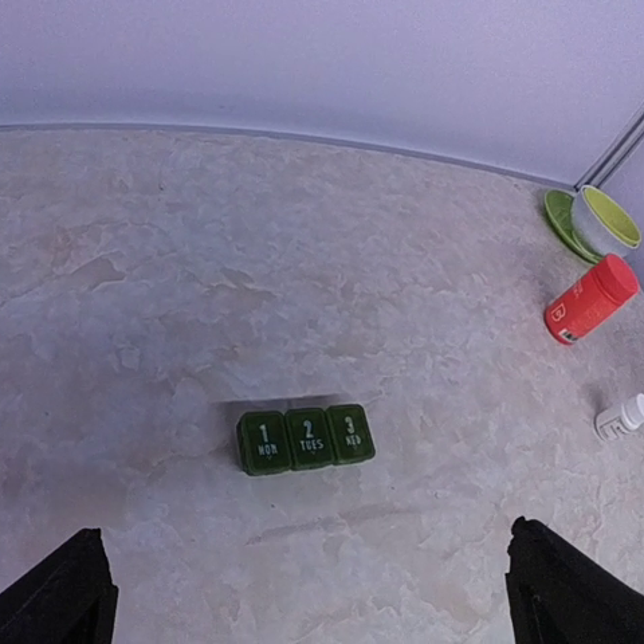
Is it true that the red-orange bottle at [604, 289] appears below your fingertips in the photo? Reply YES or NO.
NO.

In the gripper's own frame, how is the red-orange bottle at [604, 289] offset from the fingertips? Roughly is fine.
Right: 31 cm, down: 6 cm, forward: 32 cm.

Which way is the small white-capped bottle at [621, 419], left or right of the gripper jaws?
Right.

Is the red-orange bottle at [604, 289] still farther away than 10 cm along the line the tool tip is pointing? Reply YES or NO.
YES.

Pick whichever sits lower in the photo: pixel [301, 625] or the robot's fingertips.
Pixel [301, 625].

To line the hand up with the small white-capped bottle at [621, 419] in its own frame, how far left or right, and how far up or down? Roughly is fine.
Right: 32 cm, down: 17 cm.

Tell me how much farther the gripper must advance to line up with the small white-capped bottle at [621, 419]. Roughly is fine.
Roughly 25 cm.

